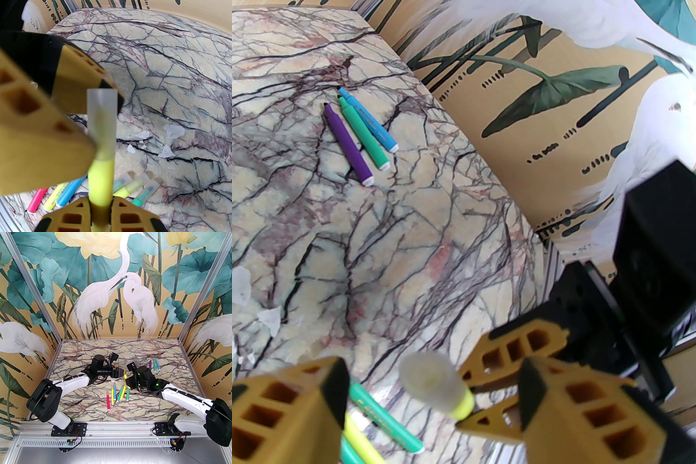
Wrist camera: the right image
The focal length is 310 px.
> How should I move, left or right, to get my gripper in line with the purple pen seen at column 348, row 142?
Left.
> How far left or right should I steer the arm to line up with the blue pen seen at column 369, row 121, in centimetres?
6.5 cm left.
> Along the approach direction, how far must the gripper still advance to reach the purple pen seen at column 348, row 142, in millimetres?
278 mm.
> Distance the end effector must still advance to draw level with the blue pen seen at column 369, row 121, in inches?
13.1 in.
